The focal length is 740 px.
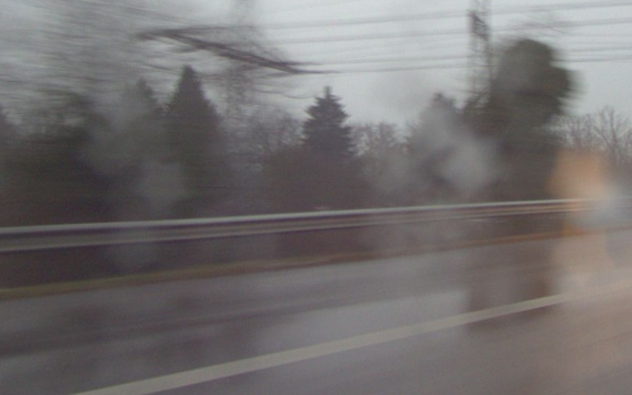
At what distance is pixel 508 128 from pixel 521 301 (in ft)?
15.9

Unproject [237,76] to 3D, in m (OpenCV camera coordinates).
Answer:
(-1.90, -2.82, 17.70)

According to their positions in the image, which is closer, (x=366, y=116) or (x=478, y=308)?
(x=478, y=308)

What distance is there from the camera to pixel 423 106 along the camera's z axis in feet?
256

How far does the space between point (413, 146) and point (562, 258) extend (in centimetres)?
6699

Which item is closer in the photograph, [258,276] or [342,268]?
[258,276]

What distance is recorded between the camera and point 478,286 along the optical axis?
9269 mm

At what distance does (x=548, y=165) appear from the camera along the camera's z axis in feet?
76.9

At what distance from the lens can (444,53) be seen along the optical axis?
145ft

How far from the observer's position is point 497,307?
2206cm

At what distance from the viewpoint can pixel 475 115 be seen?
75.3ft

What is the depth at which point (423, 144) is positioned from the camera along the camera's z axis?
77036mm

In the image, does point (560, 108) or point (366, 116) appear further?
point (366, 116)

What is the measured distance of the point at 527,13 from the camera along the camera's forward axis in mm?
22705

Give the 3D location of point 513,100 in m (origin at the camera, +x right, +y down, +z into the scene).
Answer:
(5.82, -2.74, 21.79)

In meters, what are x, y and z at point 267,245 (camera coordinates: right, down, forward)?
(-1.06, 0.99, 16.10)

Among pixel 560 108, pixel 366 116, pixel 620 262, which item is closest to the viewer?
pixel 620 262

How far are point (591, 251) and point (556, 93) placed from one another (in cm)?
957

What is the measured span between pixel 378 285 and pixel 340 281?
50 cm

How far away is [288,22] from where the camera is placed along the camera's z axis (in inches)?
1379

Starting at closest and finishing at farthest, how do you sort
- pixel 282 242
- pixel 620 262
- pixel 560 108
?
pixel 620 262, pixel 282 242, pixel 560 108

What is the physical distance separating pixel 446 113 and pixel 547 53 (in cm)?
5492

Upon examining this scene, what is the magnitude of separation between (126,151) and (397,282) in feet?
43.4
